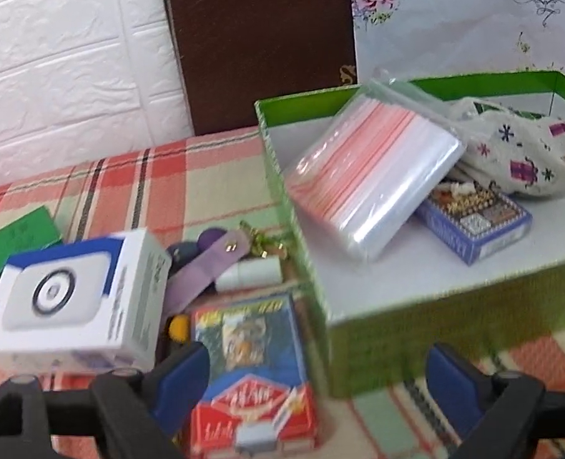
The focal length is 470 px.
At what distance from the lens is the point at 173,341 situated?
24.9 centimetres

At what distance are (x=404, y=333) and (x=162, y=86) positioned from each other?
361 millimetres

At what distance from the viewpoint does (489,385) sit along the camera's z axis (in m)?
0.098

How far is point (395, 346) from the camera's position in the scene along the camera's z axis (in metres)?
0.196

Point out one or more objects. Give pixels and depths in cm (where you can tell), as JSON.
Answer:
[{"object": "checked cloth", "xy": [14, 210]}, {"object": "dark wooden board", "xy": [260, 9], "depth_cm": 39.8}]

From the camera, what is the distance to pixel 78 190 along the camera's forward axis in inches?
15.94

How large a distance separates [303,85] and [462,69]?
182 mm

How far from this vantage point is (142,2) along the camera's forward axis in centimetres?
38.9

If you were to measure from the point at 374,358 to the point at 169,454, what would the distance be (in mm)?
146

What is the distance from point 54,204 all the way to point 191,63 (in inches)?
7.26

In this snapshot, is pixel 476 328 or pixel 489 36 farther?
pixel 489 36

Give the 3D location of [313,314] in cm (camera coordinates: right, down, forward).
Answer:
(1.5, 4.1, 22.3)

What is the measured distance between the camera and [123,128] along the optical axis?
0.462 meters

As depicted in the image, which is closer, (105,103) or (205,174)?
(205,174)

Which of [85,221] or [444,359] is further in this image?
[85,221]

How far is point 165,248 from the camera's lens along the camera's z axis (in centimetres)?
29.7

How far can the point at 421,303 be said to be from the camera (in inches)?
7.08

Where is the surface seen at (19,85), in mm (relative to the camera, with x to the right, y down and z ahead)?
(-269, -146, 404)
